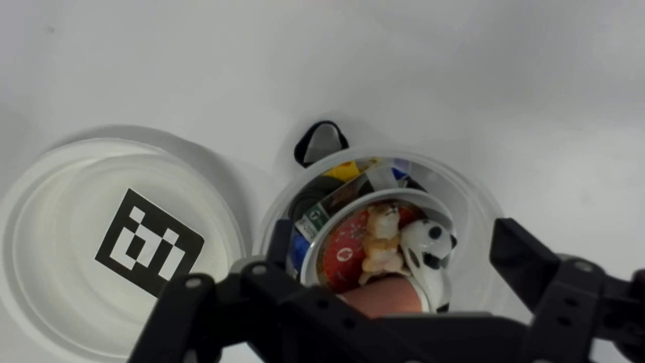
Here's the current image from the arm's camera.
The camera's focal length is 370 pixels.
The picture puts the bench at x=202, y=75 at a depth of 215 mm.
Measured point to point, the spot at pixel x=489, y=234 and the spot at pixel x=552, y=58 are 113 mm apart.
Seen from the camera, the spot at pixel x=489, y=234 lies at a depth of 237 mm.
